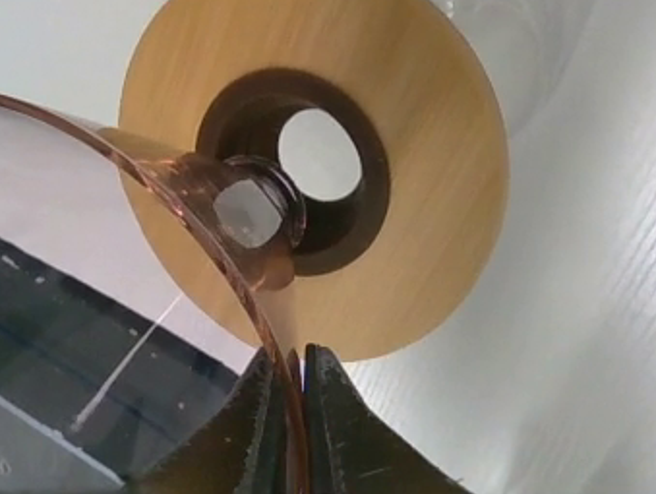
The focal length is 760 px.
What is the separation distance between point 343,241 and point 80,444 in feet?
0.30

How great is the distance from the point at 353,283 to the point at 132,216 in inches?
2.64

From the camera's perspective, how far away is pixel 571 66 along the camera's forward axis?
0.32 m

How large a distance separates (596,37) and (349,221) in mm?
155

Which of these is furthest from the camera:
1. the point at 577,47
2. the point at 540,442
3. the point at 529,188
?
the point at 540,442

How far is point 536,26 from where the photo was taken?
0.32 metres

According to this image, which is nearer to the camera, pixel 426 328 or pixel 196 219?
pixel 196 219

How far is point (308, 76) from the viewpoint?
0.674 ft

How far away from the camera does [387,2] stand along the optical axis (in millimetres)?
191

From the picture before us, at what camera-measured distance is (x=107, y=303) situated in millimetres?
200

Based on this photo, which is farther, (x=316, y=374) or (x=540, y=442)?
(x=540, y=442)

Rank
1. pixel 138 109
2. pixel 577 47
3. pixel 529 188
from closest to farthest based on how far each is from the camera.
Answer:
pixel 138 109 < pixel 577 47 < pixel 529 188

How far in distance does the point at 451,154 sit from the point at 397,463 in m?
0.12

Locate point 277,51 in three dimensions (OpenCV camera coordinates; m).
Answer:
(-0.014, -0.053, 0.206)

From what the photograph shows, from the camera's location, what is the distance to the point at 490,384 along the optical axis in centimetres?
38.7

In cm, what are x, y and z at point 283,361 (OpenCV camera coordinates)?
(-0.8, 1.9, 12.6)

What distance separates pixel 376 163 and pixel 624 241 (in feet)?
0.57

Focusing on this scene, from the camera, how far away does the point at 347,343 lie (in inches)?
9.06

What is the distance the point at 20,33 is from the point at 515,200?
288mm

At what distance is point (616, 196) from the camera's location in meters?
0.33

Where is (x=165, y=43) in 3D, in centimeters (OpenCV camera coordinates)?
(-4.7, -5.8, 21.8)

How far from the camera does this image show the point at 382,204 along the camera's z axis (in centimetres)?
20.9

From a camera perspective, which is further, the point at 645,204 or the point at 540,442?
the point at 540,442
